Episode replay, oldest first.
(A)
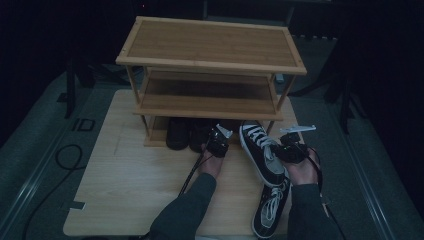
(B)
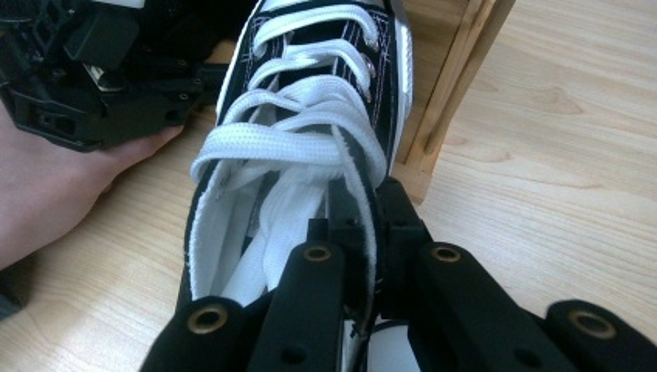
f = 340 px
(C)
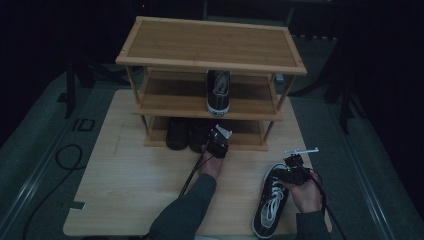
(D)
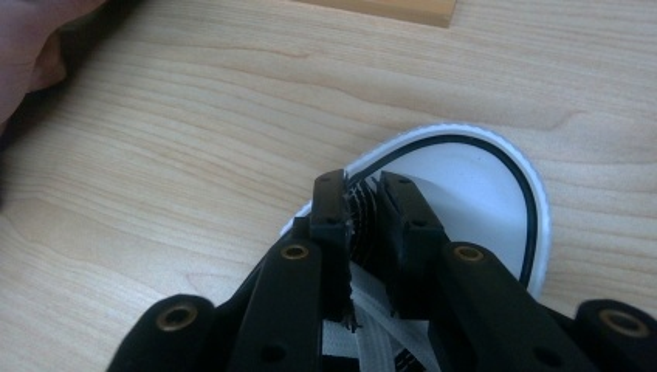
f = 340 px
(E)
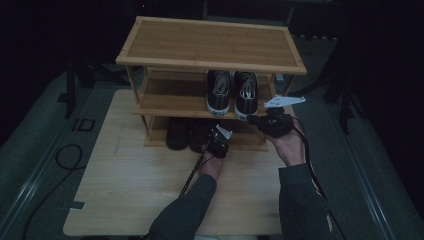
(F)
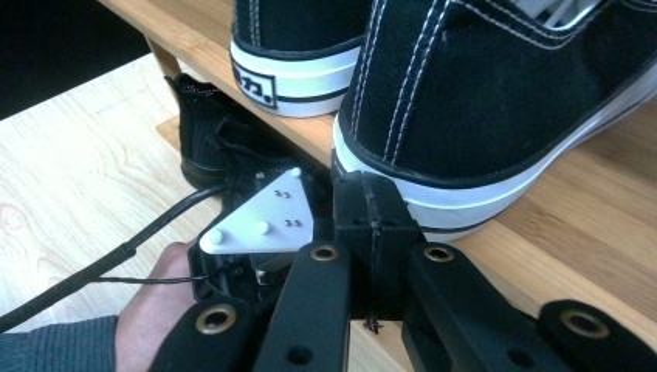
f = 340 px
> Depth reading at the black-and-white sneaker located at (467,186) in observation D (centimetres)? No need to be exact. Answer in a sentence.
Relative to the camera, the black-and-white sneaker located at (467,186) in observation D sits at a depth of 12 cm.
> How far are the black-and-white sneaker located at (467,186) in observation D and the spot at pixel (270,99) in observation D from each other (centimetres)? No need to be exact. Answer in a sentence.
The distance from the black-and-white sneaker located at (467,186) in observation D to the spot at pixel (270,99) in observation D is 11 cm.
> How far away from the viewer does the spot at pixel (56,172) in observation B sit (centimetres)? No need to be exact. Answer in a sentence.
From the look of it, the spot at pixel (56,172) in observation B is 18 cm from the camera.
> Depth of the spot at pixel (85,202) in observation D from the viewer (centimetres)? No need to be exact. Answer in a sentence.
The distance from the camera to the spot at pixel (85,202) in observation D is 18 cm.
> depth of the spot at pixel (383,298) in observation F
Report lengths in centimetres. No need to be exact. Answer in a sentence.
The camera's distance to the spot at pixel (383,298) in observation F comes out to 8 cm.
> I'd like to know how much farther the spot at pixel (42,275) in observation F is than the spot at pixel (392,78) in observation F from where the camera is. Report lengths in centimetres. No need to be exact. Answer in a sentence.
Along the optical axis, the spot at pixel (42,275) in observation F lies beyond the spot at pixel (392,78) in observation F by 21 cm.
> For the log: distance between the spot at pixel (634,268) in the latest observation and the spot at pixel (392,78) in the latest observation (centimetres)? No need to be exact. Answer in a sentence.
The segment joining the spot at pixel (634,268) in the latest observation and the spot at pixel (392,78) in the latest observation has a length of 11 cm.
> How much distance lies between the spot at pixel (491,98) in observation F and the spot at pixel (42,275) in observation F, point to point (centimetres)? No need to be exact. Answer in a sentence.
Measured in 3D, the distance from the spot at pixel (491,98) in observation F to the spot at pixel (42,275) in observation F is 40 cm.
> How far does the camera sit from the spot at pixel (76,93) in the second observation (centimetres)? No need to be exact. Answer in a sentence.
The spot at pixel (76,93) in the second observation lies at roughly 16 cm from the camera.
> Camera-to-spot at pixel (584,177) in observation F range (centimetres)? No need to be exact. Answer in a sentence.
Along the camera's viewing axis, the spot at pixel (584,177) in observation F is 15 cm out.
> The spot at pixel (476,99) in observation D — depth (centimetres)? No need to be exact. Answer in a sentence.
Relative to the camera, the spot at pixel (476,99) in observation D sits at a depth of 16 cm.
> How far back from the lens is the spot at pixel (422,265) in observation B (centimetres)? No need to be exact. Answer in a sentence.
Measured from the camera, the spot at pixel (422,265) in observation B is 7 cm away.
